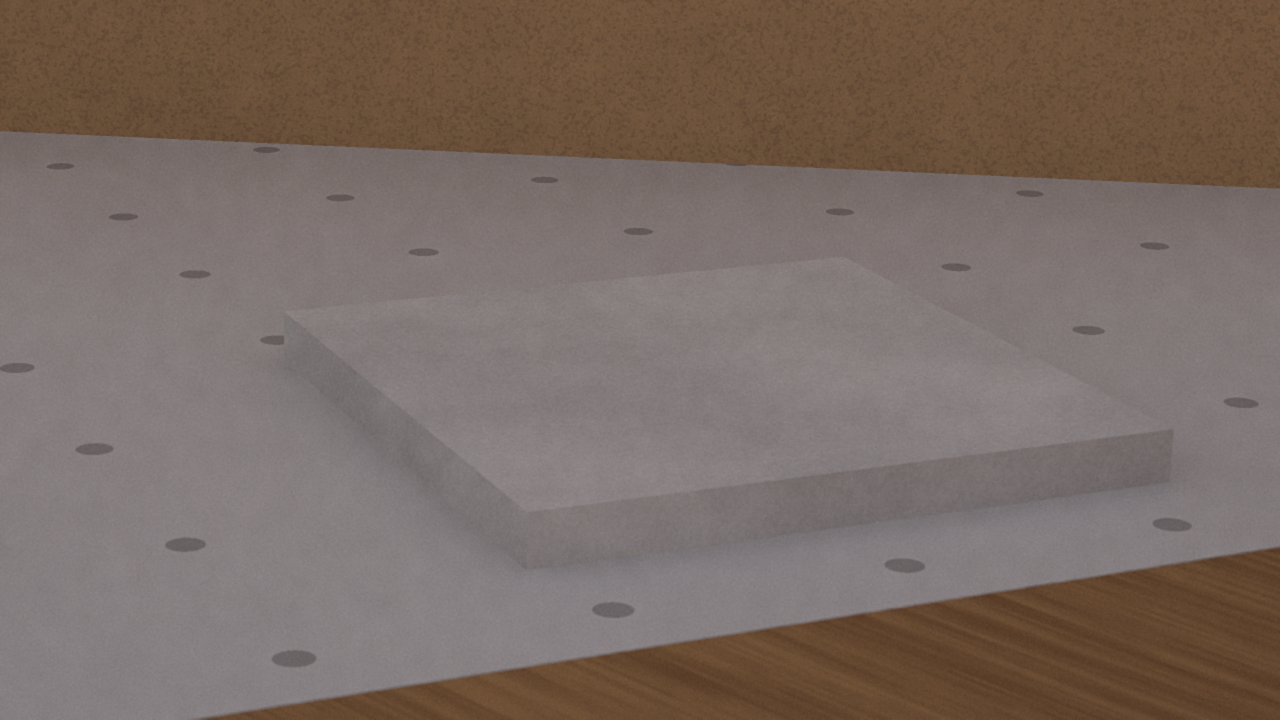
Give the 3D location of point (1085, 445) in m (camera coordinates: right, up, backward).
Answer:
(0.061, -0.012, -0.426)

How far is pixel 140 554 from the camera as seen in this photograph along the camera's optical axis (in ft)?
1.302

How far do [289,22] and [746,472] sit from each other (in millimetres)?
231

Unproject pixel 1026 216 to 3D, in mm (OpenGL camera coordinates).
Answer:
(71, 26, -576)

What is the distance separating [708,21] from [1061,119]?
0.070 m

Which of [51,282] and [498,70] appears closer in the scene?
[51,282]

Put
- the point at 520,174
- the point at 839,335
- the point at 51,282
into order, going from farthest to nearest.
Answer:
the point at 520,174 > the point at 51,282 > the point at 839,335

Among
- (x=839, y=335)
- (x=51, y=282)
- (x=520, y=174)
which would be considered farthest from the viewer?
(x=520, y=174)

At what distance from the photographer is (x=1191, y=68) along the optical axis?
597 mm

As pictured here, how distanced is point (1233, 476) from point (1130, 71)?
176 mm

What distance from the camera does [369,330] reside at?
0.468m

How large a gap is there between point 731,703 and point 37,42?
30.7cm

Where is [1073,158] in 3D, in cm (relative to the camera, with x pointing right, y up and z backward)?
(8.4, 3.9, -60.4)

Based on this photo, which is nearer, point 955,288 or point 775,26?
point 955,288

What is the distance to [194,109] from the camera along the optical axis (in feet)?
2.024

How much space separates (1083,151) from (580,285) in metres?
0.147

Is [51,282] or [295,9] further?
[295,9]

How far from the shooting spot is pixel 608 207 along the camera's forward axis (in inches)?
22.63

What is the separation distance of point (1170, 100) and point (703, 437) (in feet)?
0.682

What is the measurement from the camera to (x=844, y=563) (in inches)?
15.75

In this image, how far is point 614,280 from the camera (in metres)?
0.498

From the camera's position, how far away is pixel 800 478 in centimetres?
40.8

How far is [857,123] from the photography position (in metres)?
0.606
